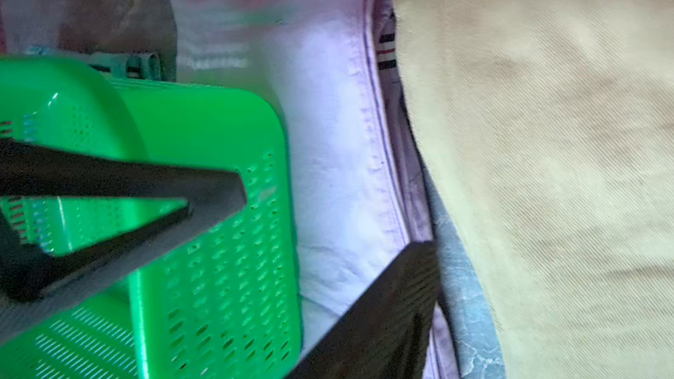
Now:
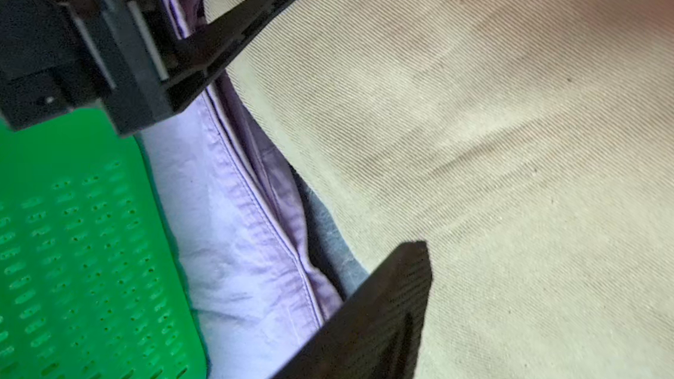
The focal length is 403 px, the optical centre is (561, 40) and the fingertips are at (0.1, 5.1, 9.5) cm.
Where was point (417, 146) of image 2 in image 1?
[593, 244]
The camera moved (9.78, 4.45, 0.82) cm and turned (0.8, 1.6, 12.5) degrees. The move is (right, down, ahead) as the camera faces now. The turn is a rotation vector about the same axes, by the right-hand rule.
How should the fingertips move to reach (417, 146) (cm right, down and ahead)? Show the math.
Same point in image 1: (593, 244)
Lens distortion: small
Corrected for the turn = (593, 244) rotated by (-0.8, -1.6, -12.5) degrees = (626, 240)
Shift in x = 626 - 417 = 209 px
Pixels from centre = 626 - 561 = 65 px
Depth = (focal length * move right - pixels from centre * move ahead) / shift = (403 * 9.78 - 65 * 0.82) / 209 = (3941.34 - 53.3) / 209 = 3888.04 / 209 = 18.6 cm
Right of the camera ≈ -6.6 cm
Down from the camera ≈ 4.6 cm
Offset = (right, down, depth) - fingertips = (-6.6, 4.6, 18.6) - (0.1, 5.1, 9.5) = (-6.7, -0.5, 9.1) cm
Is that point where the fingertips would close? no
